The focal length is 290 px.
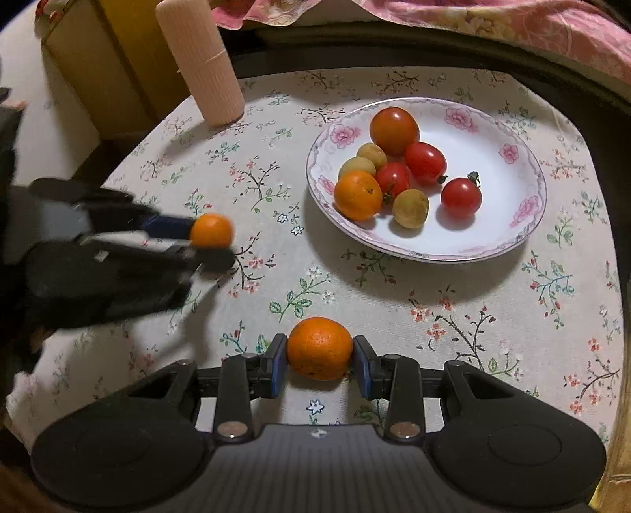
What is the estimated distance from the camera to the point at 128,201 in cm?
17.6

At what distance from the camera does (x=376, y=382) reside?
0.313 ft

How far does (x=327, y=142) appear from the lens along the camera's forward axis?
22.5cm

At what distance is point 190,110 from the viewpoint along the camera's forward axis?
37.6cm

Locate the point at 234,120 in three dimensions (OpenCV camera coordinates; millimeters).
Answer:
(-108, -196, 331)

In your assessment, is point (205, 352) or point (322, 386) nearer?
point (322, 386)

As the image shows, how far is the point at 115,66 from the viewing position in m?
0.45

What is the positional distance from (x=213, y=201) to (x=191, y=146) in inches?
4.94

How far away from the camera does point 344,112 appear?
0.964 ft

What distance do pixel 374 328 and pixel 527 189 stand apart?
154 mm

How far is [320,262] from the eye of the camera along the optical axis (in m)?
0.20

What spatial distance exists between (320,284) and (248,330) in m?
0.06

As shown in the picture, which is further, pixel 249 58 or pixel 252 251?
pixel 249 58

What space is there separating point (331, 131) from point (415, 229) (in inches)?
4.36

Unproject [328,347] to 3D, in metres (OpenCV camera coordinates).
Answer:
(0.004, 0.032, 0.126)

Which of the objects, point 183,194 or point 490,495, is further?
point 183,194

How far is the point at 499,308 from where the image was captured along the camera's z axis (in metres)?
0.16

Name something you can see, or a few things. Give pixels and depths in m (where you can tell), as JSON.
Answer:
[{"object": "tablecloth", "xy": [493, 316], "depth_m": 0.160}, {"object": "white flowered plate", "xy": [509, 185], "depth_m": 0.188}, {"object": "tall pink ribbed cylinder", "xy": [200, 62], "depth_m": 0.245}, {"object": "orange-red tomato", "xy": [395, 130], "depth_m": 0.204}, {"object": "cardboard box", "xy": [99, 79]}]
